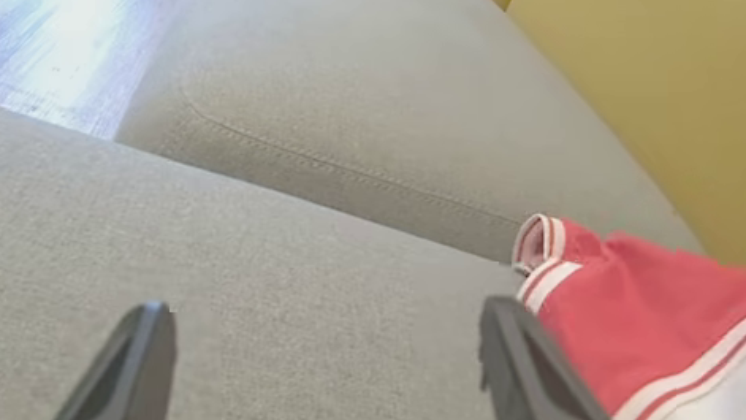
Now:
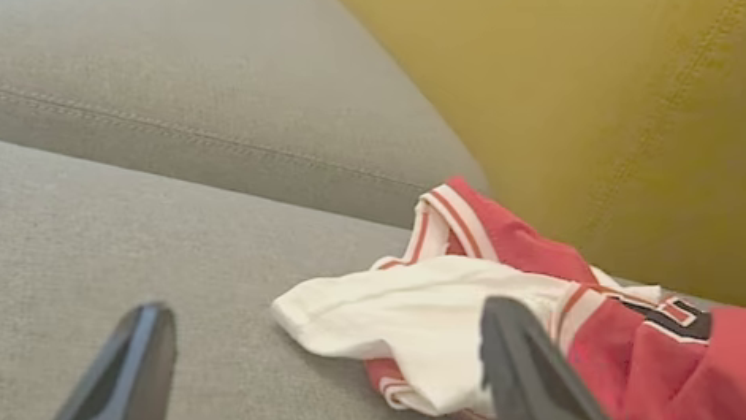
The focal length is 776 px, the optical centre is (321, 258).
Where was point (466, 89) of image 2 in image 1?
[689, 169]
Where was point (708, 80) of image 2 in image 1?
out of view
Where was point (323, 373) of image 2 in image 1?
out of view
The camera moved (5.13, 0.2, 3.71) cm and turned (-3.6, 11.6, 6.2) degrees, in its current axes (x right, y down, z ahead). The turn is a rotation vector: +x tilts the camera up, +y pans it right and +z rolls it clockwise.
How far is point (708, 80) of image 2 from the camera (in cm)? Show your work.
Same point in image 1: out of view, so can't triangulate
Estimated depth ≈ 64.7 cm
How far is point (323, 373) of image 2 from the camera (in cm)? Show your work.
Same point in image 1: out of view, so can't triangulate
Estimated depth ≈ 31.7 cm
